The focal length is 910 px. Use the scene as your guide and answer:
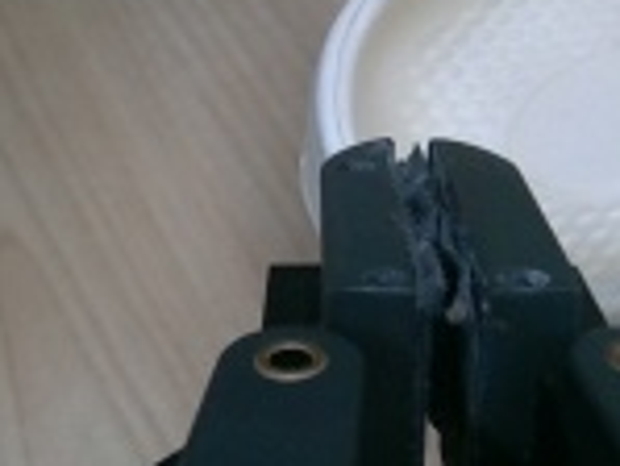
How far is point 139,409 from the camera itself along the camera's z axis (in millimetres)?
158

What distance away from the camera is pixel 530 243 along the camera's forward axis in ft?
0.28

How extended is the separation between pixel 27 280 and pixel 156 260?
0.082 feet

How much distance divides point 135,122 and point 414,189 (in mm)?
101

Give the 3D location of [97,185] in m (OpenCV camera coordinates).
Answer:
(-0.042, -0.010, 0.183)

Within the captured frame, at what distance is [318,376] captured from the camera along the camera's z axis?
0.238 feet

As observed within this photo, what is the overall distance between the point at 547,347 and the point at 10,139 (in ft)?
0.47

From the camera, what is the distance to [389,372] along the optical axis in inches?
3.20

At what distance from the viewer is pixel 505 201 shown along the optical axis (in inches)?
3.62

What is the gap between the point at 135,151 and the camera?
185 millimetres

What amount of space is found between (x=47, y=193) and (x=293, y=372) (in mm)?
122

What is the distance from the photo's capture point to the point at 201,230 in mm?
174

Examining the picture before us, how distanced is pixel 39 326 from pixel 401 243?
10.2 centimetres

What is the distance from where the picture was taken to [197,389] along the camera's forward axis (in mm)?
159

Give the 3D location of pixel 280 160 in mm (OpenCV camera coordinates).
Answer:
(-6, -15, 180)

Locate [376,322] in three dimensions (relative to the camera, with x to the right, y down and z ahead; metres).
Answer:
(0.006, 0.008, 0.081)

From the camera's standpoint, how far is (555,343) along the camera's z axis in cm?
7.9
